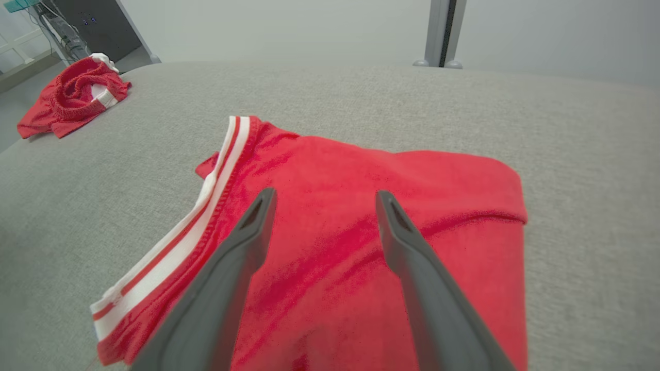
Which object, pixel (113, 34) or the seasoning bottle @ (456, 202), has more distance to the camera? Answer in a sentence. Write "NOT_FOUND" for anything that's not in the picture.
NOT_FOUND

Tell me the distance from the viewpoint to the red cloth @ (361, 174). Answer in a sentence. Write "NOT_FOUND" for anything that's not in the picture.
The red cloth @ (361, 174) sits 16.3 cm from the camera.

What's the distance to pixel (128, 173) from the camera position? Answer in a sentence.
From the lens, pixel (128, 173) is about 24.9 cm away.

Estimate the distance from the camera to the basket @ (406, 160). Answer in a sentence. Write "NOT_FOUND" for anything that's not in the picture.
NOT_FOUND

what depth is pixel (570, 247) at
Answer in a sentence.
Pixel (570, 247) appears at a camera distance of 14.0 cm.

